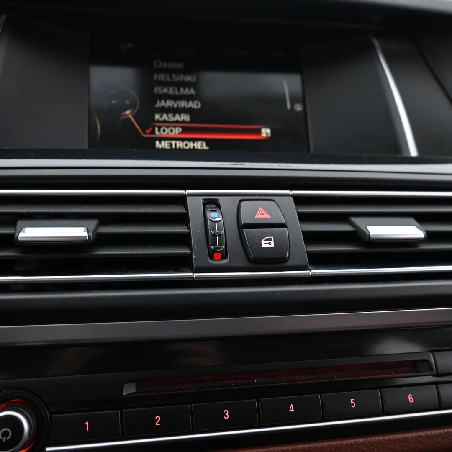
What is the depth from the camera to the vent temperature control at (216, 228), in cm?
20.4
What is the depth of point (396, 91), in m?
0.32
